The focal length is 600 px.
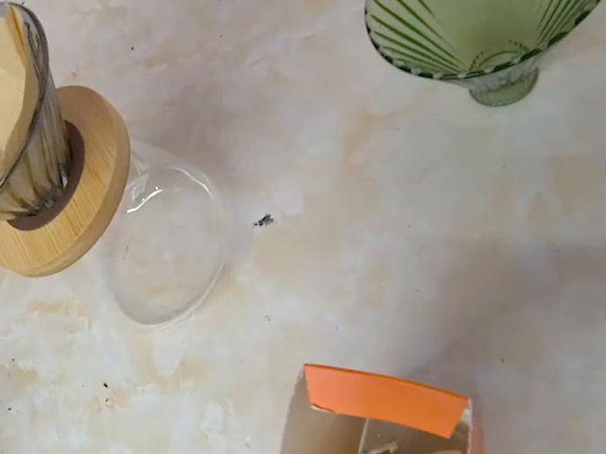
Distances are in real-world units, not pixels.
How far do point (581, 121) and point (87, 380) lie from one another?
0.311 meters

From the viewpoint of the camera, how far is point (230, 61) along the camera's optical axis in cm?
44.4

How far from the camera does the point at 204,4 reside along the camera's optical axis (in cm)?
47.4

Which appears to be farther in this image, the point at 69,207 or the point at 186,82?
the point at 186,82

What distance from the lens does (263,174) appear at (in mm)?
399

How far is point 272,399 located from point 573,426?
5.41 inches

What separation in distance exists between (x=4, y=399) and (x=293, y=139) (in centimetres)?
27.5

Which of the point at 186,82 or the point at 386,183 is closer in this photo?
the point at 386,183

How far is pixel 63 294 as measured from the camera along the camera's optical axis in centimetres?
42.3

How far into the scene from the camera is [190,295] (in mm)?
385

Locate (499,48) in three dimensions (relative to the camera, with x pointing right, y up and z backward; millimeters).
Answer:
(94, 84, -367)

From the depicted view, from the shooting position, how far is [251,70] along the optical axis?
434 millimetres

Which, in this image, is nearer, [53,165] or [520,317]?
[53,165]

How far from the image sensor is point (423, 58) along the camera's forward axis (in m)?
0.327

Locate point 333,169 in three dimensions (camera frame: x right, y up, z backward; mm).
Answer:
(13, 31, -383)

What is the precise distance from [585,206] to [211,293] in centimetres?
19.4

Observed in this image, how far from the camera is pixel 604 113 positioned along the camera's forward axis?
0.343 meters
